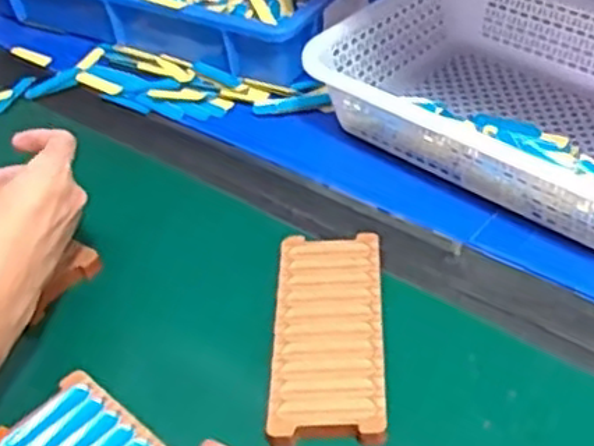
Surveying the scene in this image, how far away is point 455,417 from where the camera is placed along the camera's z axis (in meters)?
0.520

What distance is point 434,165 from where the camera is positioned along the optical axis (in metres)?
0.678

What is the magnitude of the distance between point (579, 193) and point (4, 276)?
1.304ft

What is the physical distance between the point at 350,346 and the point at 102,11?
517 millimetres

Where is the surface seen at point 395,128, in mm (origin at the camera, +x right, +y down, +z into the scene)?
(84, -81, 696)

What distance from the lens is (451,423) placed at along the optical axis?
51.7cm

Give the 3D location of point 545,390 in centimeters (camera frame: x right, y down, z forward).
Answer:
(16.3, 11.0, 52.9)

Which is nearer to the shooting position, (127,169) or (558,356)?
(558,356)

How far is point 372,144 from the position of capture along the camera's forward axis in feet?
2.386

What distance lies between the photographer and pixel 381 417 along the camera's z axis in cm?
51.2

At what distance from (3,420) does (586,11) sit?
24.62 inches

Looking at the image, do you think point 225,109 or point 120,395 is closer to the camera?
point 120,395

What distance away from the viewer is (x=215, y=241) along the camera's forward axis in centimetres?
64.0

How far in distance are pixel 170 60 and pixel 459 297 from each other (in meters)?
0.431

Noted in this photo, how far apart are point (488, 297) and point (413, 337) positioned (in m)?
0.070

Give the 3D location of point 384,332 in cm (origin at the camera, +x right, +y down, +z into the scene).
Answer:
(6.0, 7.5, 56.2)

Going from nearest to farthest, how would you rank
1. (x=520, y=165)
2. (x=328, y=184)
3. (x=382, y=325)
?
1. (x=382, y=325)
2. (x=520, y=165)
3. (x=328, y=184)

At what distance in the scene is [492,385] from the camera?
0.535m

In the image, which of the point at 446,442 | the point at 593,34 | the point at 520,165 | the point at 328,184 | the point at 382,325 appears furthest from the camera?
the point at 593,34

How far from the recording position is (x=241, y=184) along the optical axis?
0.686 meters

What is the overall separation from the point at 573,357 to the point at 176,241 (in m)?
0.305

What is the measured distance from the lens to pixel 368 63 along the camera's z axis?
2.556ft

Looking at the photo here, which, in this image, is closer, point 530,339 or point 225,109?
point 530,339
